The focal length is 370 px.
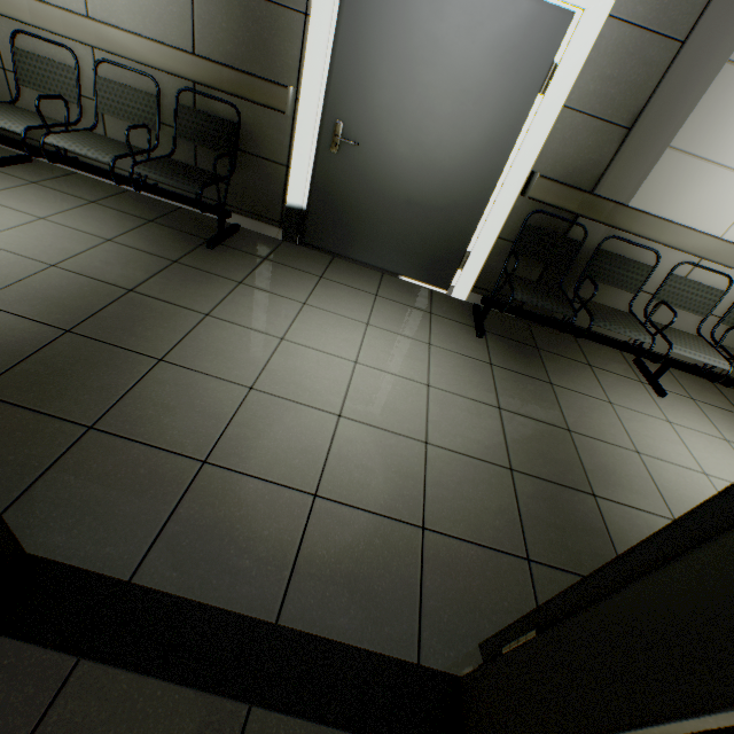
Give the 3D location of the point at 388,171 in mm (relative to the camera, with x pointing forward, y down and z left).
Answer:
(3041, -1620, -176)

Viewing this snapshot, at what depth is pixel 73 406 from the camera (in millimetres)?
1621

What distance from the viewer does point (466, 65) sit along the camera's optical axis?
2.57m

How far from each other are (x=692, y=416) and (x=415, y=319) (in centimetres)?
245

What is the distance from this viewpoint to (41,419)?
60.6 inches

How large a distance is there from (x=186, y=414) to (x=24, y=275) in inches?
57.5

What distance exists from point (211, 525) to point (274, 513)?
0.78 feet

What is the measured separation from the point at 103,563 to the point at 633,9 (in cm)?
401

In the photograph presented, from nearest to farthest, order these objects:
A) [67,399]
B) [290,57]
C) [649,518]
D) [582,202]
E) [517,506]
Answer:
[67,399] → [517,506] → [649,518] → [290,57] → [582,202]

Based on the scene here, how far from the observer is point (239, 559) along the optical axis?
52.7 inches

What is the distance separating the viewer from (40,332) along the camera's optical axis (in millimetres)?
1888

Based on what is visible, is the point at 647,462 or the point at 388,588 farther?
the point at 647,462

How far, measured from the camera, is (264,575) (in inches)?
52.0

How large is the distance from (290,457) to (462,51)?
2.91m

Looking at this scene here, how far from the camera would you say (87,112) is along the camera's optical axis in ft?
10.3

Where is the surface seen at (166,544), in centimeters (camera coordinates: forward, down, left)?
(131, 63, 72)

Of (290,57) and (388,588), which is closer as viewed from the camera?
(388,588)

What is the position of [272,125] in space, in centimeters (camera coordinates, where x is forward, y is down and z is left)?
(299, -196, 77)

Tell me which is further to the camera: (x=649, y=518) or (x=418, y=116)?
(x=418, y=116)

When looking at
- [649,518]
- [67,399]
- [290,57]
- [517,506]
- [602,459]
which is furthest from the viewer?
[290,57]

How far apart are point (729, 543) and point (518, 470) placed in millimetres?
1521

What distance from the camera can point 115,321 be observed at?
6.85 feet

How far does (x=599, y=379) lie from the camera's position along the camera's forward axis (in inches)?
123
